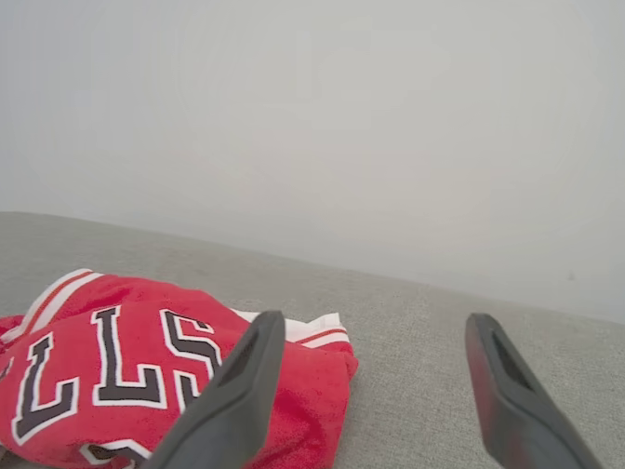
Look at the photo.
**Question:** What depth would a depth sensor at the camera report for the spot at pixel (540, 282) (inches)? Leave out the unit.
**Answer:** 23.3

**Question:** What's the range from the camera to the spot at pixel (142, 3) (inches)? Leave out the unit.
**Answer:** 25.2

**Question:** How much farther away does the spot at pixel (214, 149) sit than the spot at pixel (562, 239) (inches)? Leave out the unit.
**Answer:** 5.2

